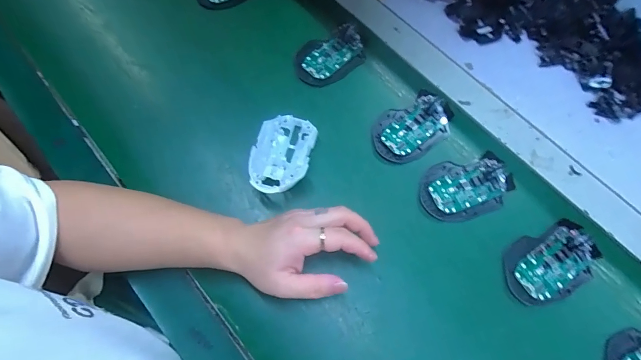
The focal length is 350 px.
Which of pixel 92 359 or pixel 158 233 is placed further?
pixel 158 233

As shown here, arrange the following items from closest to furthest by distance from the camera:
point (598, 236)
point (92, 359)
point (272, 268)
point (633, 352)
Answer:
point (92, 359)
point (272, 268)
point (633, 352)
point (598, 236)

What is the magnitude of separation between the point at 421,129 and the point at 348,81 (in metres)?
0.121

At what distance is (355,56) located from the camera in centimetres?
50.3

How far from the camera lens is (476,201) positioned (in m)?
0.428

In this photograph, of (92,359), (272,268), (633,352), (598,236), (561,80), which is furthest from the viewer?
(561,80)

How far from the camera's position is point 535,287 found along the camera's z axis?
1.283 ft

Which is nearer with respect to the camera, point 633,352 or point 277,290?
point 277,290

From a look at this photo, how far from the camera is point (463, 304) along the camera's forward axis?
0.388 m

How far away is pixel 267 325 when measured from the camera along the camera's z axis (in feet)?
1.258

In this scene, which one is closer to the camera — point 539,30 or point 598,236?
point 598,236

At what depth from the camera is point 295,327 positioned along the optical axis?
38.2cm

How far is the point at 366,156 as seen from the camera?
1.483 feet

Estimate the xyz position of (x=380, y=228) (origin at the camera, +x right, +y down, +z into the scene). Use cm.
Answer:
(7.1, 5.8, 41.4)

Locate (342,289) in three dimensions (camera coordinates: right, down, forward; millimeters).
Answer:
(21, 106, 340)

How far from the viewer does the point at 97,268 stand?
1.195ft

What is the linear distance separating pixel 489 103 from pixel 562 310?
0.885 ft

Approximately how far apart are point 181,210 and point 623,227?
0.518 m

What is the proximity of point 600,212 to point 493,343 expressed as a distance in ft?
0.712

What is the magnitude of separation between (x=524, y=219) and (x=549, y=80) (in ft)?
0.721

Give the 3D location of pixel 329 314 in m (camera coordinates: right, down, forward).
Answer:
(0.010, 0.148, 0.384)

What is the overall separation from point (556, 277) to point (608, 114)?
0.815ft

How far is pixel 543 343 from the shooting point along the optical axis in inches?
14.68
